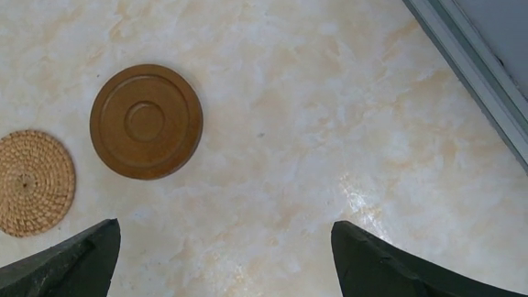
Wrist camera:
**Would you mind estimating how wide the dark brown coaster seen at 146,118 is?**
It measures about 10.9 cm.

**Camera-to-woven coaster seen at 27,176 range?**
About 35.7 cm.

**I need the actual distance from the dark brown coaster seen at 146,118 to the woven coaster seen at 27,176, not the on-screen one.**
Looks like 13.6 cm.

